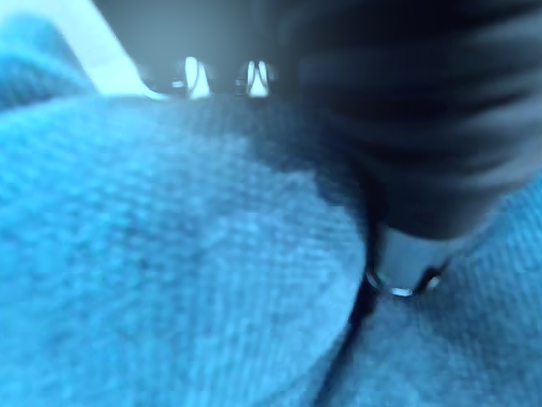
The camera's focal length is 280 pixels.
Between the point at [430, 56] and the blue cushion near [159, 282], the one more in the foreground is the point at [430, 56].
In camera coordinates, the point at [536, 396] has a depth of 8 cm.
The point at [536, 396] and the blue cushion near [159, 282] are 11 cm apart.
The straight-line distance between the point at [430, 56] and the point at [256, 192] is 4 cm.
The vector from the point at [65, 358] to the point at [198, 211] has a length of 4 cm.
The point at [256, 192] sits 6 cm from the camera.
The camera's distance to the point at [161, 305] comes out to 7 cm.
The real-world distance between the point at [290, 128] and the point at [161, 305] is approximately 5 cm.
